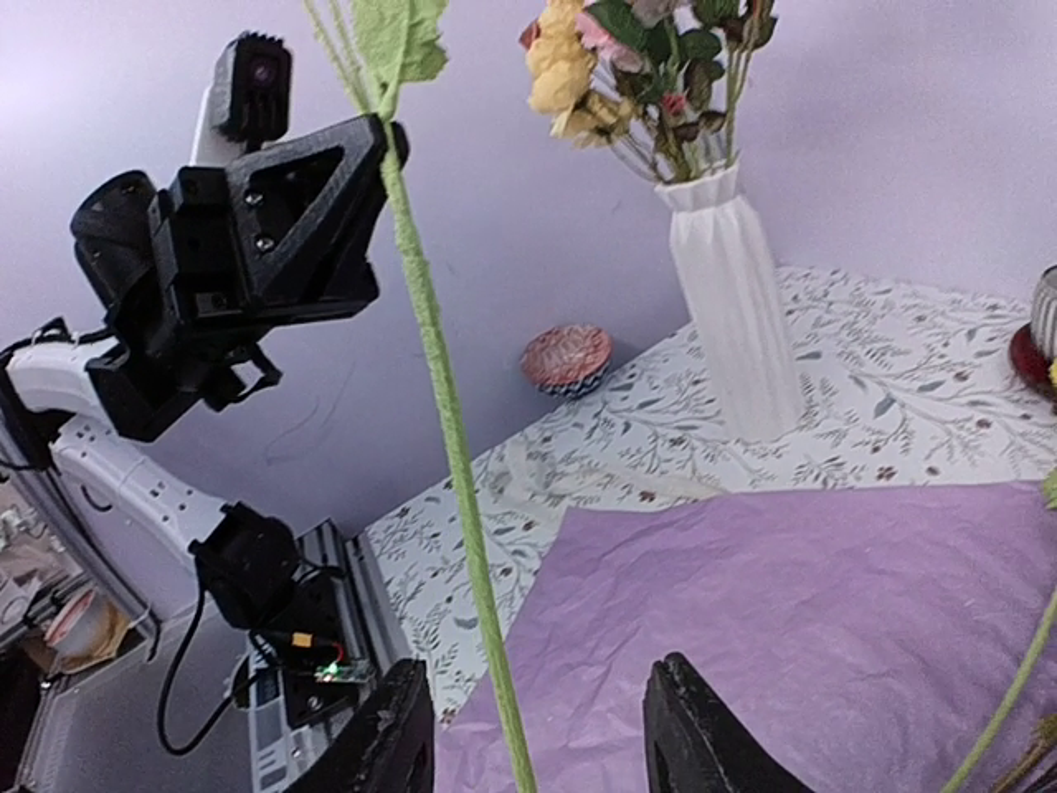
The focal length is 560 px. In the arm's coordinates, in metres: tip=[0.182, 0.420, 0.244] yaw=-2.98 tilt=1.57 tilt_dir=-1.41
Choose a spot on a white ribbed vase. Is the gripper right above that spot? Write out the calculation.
White ribbed vase: pixel (735, 298)
Where the gripper would land: below the picture
Gap right in the picture ≈ 0.137 m
Gap up in the picture ≈ 0.343 m
Picture right, in the arm's axes = (cos(yaw), sin(yaw)) = (cos(-2.98), sin(-2.98)) = (-0.987, -0.161)
Picture up, in the arm's axes = (-sin(yaw), cos(yaw)) = (0.161, -0.987)
Move = gap right × picture right + gap up × picture up = 0.137 × (-0.987, -0.161) + 0.343 × (0.161, -0.987) = (-0.080, -0.361) m
Goal = tip + move = (0.182, 0.420) + (-0.080, -0.361) = (0.102, 0.059) m
Distance to move = √((-0.080)² + (-0.361)²) = 0.370 m
Lined up (within 0.02 m)? 0.370 ≥ 0.02, so no
